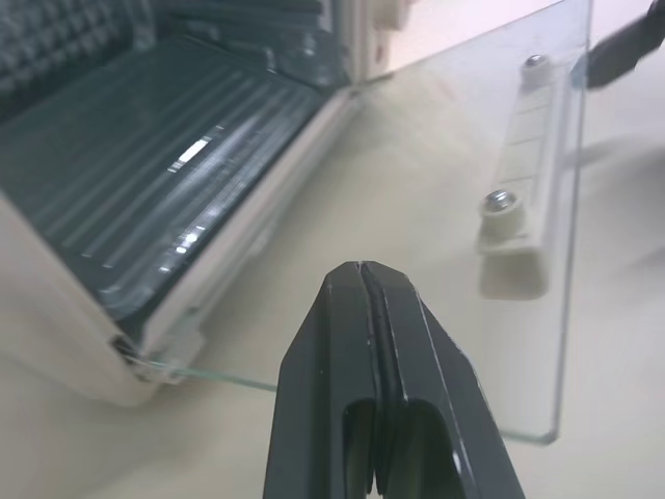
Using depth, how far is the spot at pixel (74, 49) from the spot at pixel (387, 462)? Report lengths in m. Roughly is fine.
approximately 0.39 metres

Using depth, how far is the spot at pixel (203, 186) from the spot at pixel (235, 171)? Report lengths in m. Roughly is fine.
approximately 0.02 metres

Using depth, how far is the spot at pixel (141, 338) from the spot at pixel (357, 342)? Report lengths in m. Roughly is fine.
approximately 0.13 metres

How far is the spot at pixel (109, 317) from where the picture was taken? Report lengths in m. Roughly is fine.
approximately 0.17 metres

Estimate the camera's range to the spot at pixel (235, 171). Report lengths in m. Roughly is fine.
approximately 0.24 metres

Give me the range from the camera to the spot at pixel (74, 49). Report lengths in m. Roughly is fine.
approximately 0.32 metres

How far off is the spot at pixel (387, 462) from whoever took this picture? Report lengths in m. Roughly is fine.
approximately 0.06 metres

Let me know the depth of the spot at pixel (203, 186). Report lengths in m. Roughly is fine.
approximately 0.24 metres

